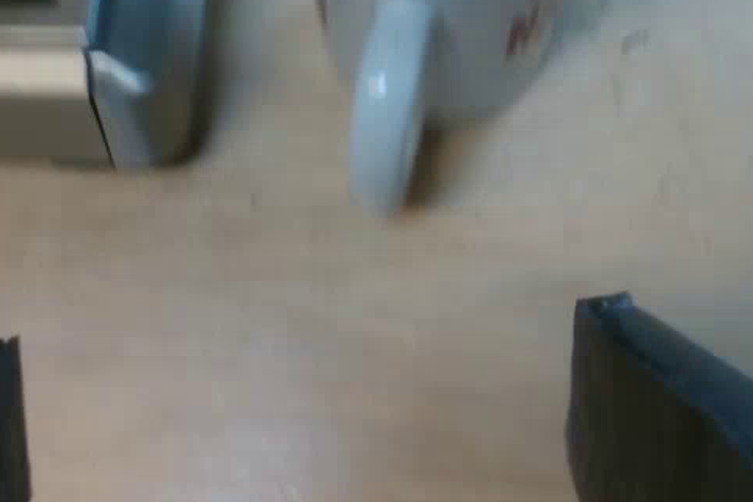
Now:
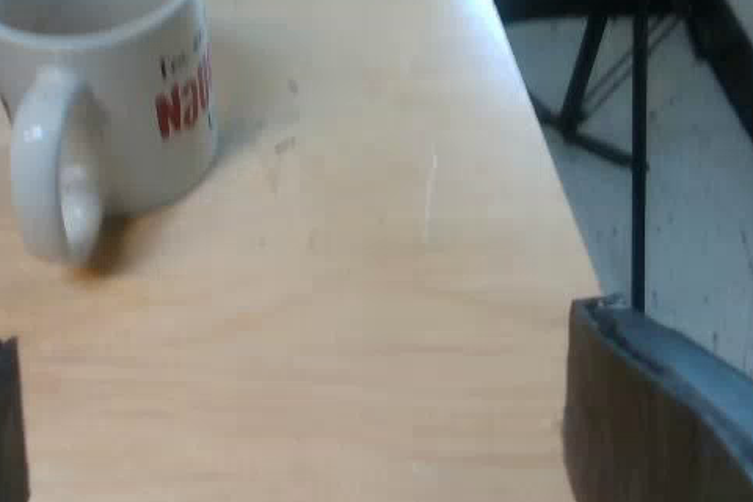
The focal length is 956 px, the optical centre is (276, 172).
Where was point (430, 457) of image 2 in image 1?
out of view
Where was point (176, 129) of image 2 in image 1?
[523, 46]
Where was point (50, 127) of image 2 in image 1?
[402, 87]
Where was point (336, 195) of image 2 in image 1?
[694, 122]
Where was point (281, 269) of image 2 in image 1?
[622, 217]
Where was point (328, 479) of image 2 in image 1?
hidden
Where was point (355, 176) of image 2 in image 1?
[720, 98]
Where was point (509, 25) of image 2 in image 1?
out of view
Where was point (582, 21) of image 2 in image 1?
out of view
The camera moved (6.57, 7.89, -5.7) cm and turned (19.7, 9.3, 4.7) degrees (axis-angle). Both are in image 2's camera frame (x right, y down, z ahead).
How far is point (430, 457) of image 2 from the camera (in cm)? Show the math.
Match in image 1: out of view, so can't triangulate
Depth ≈ 31.4 cm
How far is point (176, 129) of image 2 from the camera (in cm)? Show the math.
Match in image 1: (523, 46)
Lens distortion: small
Corrected for the turn = (523, 46) rotated by (-19.7, -9.3, -4.7) degrees = (366, 364)
Shift in y = 364 - 129 = 235 px
Pixels from centre = 364 - 172 = 192 px
Depth = (focal length × move down - pixels from centre × move ahead) / shift = (956 × 7.89 - 192 × (-5.7)) / 235 = (7542.84 - (-1094.4)) / 235 = 8637.24 / 235 = 36.8 cm
